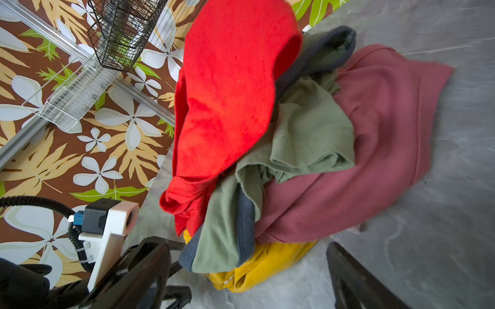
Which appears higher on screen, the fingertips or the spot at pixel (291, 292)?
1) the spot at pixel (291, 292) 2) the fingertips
2
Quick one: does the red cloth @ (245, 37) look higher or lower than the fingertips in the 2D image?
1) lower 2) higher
2
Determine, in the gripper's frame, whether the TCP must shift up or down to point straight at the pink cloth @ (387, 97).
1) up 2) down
1
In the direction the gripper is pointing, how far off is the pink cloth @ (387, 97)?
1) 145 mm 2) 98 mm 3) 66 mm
2
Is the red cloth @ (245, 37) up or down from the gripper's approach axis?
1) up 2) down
1
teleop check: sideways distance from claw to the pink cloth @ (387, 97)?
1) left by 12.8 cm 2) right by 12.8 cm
2
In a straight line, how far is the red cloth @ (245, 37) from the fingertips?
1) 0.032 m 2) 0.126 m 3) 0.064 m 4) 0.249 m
2
